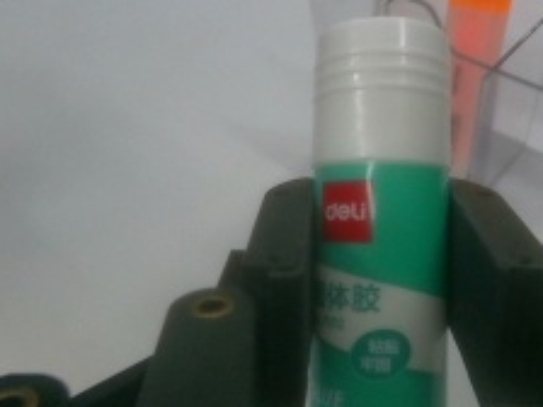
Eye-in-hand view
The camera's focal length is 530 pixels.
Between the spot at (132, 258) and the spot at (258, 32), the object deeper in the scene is the spot at (258, 32).
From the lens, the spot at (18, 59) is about 37.6 centimetres away.
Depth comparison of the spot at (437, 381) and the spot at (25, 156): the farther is the spot at (25, 156).
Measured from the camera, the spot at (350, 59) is 8.2 centimetres away.
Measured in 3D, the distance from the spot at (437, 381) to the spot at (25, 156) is 28.6 centimetres.
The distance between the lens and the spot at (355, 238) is 8.3 centimetres.
